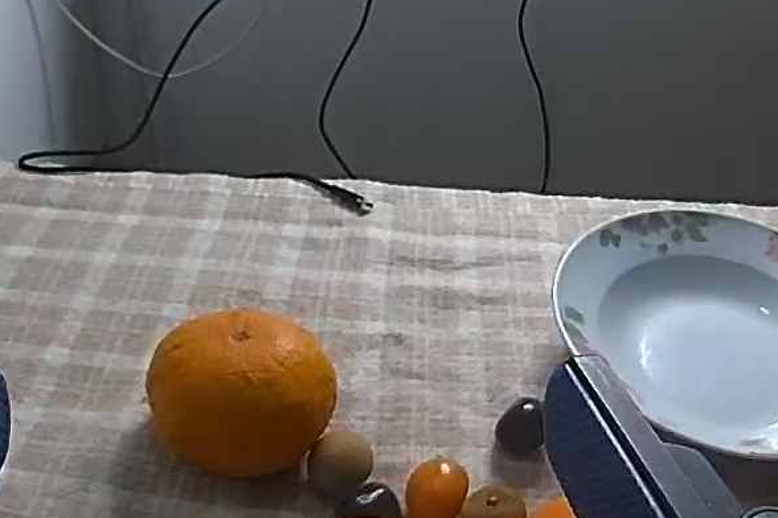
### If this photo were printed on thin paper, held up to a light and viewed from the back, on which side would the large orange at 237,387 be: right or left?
Right

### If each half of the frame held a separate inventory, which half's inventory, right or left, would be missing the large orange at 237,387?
Right

